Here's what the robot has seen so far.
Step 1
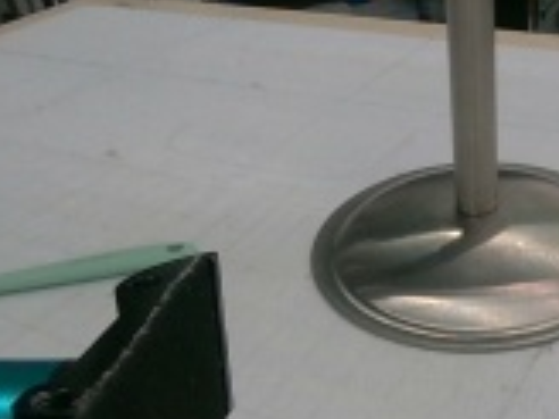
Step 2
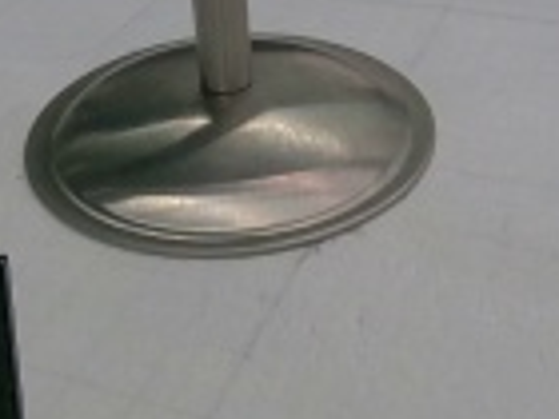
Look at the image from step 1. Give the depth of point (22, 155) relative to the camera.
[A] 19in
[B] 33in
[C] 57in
[A] 19in

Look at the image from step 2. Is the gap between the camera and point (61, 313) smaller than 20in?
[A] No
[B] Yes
[B] Yes

